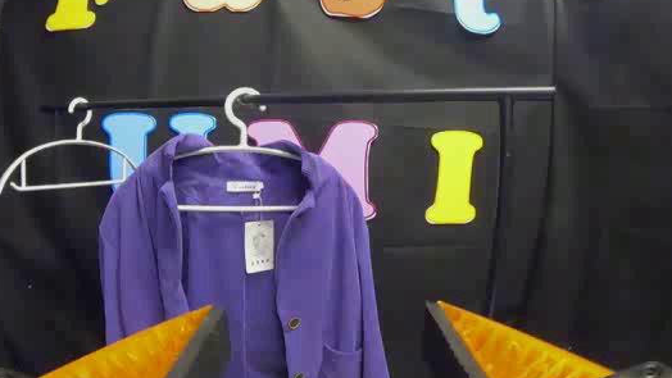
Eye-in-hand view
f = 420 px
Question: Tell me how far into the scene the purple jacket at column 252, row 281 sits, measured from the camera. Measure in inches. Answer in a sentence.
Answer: Measured from the camera, the purple jacket at column 252, row 281 is 25.3 in away.

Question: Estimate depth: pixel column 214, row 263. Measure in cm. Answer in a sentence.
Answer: From where the picture was taken, pixel column 214, row 263 is about 60.5 cm away.

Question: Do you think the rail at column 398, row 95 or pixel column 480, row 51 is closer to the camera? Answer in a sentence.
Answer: Of the rail at column 398, row 95 and pixel column 480, row 51, the one in front from the camera's view is the rail at column 398, row 95.

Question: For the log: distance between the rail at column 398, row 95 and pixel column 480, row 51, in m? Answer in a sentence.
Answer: The Euclidean distance from the rail at column 398, row 95 to pixel column 480, row 51 measures 0.788 m.

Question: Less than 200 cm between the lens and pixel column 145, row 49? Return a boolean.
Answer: true

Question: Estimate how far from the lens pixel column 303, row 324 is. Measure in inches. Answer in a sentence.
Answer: Looking through the camera, pixel column 303, row 324 is about 26.3 in away.

